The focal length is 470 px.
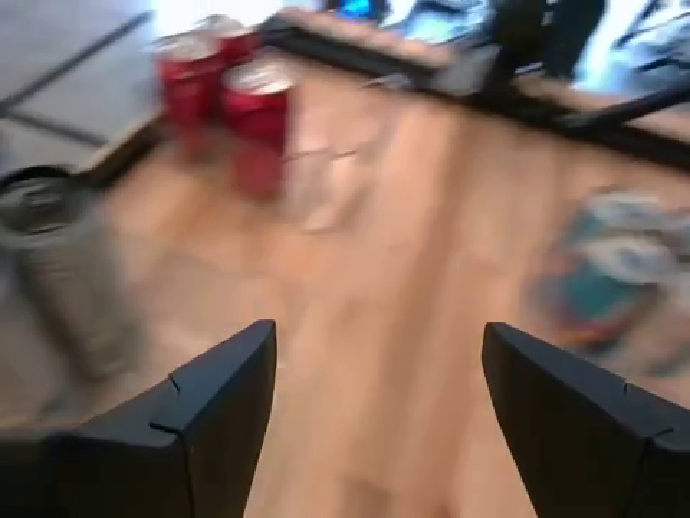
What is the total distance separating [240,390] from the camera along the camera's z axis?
0.258 ft

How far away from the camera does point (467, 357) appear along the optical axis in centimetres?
40.3

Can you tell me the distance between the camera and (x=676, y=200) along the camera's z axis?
1.948ft

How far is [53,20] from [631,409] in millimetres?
2854

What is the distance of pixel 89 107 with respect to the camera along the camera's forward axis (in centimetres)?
184.7

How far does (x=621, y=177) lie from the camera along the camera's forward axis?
611 mm

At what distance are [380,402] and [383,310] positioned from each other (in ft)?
0.288

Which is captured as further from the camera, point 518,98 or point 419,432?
point 518,98

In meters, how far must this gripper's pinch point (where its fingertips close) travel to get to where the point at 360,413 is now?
0.267

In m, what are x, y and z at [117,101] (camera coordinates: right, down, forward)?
(-0.936, -0.646, 1.889)

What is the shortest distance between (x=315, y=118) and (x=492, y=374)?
0.542 metres

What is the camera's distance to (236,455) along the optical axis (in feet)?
0.255

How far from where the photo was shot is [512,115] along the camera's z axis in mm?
670

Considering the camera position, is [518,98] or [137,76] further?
[137,76]

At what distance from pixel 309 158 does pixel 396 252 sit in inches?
6.37

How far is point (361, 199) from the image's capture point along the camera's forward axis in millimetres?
513

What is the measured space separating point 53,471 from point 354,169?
1.718 feet

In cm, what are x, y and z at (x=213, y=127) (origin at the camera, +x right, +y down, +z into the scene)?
(-13.8, -13.8, 48.6)

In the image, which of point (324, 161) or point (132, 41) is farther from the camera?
point (132, 41)

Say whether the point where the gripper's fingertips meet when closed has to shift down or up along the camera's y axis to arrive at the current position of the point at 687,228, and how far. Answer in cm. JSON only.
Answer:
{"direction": "up", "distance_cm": 4.3}

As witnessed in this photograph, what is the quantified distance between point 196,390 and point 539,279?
18.17 inches

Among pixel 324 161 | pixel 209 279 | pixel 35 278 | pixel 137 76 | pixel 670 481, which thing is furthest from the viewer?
pixel 137 76

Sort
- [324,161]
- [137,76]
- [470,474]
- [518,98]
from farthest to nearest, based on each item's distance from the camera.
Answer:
[137,76], [518,98], [324,161], [470,474]

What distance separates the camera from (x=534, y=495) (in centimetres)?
8.4

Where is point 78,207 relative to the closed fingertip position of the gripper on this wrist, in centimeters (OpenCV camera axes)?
(-14.9, -4.7, 13.3)

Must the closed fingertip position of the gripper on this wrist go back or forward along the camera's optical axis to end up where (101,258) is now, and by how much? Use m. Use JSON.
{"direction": "forward", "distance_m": 0.156}

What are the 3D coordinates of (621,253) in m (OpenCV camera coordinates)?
(0.184, -0.003, 0.311)
